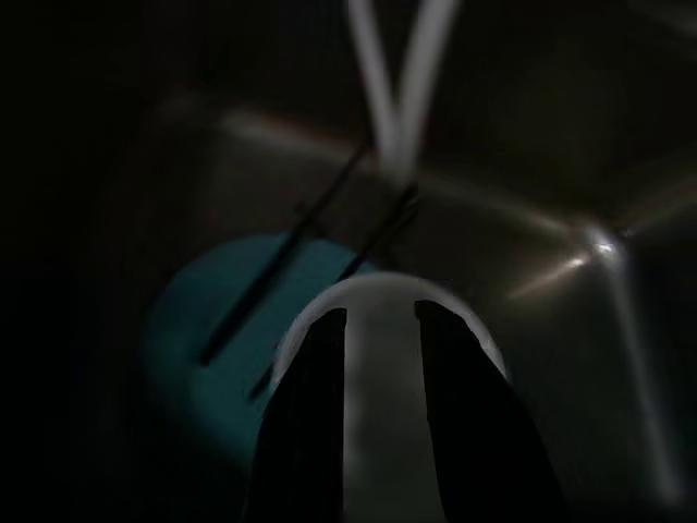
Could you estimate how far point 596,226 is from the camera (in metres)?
0.41

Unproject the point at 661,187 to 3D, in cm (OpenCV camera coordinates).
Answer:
(26.2, -5.4, 36.2)

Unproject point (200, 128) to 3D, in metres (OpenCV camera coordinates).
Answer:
(-0.105, -0.090, 0.319)

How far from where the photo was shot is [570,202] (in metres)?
0.40

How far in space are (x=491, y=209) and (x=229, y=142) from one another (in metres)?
0.23

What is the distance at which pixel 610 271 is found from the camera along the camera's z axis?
411 millimetres

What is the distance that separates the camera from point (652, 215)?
0.38m

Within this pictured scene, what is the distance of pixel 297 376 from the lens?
3.13 inches

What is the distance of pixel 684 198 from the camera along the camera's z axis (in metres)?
0.36

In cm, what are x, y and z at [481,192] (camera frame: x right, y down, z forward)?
(12.0, -5.3, 38.6)

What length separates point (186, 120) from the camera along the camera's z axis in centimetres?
31.5

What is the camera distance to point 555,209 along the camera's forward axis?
403 millimetres

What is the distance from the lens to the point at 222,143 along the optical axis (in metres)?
0.33
